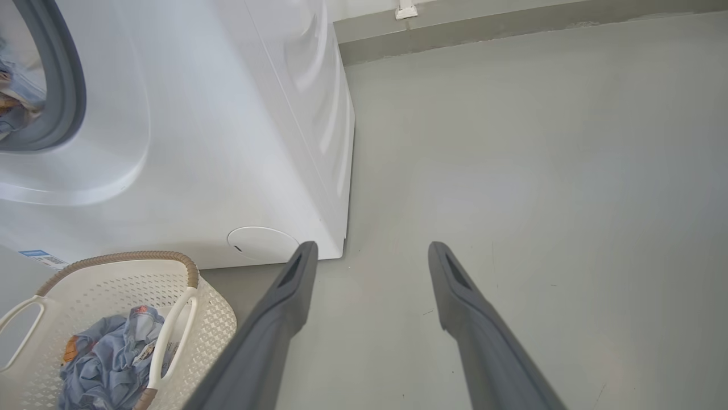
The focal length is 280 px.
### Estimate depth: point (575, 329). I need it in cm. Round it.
Approximately 33 centimeters.

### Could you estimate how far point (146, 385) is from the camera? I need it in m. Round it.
Around 0.35 meters.

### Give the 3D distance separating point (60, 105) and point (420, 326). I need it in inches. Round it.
18 inches or so.

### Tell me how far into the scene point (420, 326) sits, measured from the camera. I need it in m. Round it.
Point (420, 326) sits about 0.37 meters away.

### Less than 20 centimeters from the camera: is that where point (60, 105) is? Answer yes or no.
No

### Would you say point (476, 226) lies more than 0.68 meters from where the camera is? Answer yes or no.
No

